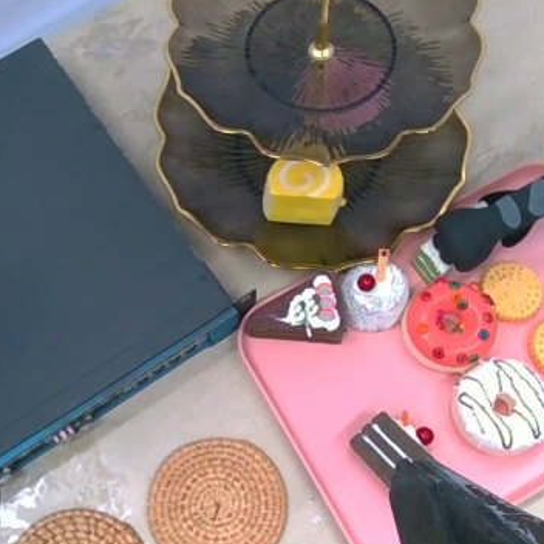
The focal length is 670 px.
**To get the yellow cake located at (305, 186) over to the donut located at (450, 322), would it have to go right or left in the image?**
Right.

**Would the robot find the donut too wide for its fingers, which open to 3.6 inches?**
No.

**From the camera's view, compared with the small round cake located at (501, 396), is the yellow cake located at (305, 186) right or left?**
Left.

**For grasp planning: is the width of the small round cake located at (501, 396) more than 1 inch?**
Yes.

